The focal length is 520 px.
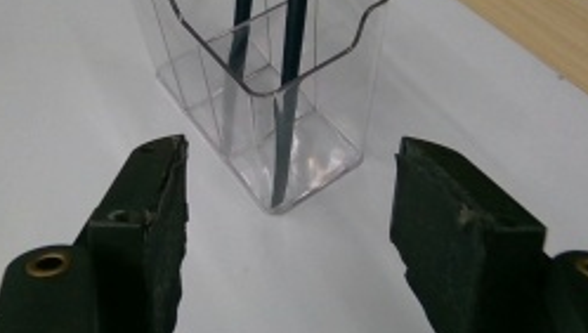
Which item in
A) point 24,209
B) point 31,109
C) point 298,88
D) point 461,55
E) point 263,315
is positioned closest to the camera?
point 298,88

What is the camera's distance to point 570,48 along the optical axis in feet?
1.15

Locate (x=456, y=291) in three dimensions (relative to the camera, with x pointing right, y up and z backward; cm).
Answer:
(2.4, -1.9, -8.0)

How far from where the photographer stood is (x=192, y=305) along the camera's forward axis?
224 mm

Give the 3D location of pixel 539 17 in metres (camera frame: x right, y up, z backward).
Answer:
(0.169, 0.104, -0.368)

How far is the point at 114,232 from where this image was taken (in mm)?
68

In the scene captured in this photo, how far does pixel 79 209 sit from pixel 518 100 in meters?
0.24

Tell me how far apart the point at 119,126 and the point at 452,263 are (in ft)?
0.78

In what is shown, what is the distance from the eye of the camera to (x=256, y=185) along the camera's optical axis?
0.788 feet

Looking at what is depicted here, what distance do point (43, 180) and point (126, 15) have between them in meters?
0.14

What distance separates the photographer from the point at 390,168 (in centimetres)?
26.5

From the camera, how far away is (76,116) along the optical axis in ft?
0.94

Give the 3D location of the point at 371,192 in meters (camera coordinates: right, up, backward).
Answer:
(0.037, -0.012, -0.257)

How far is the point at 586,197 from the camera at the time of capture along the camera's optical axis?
0.26m

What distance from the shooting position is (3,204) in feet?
0.83

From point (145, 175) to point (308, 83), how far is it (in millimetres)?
112

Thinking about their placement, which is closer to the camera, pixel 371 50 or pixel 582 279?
pixel 582 279

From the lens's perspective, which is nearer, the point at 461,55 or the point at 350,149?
the point at 350,149

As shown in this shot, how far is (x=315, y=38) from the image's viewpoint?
237 millimetres

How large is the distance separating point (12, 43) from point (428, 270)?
0.33 meters

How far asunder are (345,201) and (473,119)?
88 mm

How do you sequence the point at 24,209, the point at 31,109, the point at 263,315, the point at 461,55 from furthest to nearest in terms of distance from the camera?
1. the point at 461,55
2. the point at 31,109
3. the point at 24,209
4. the point at 263,315

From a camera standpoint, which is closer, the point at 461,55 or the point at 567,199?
the point at 567,199
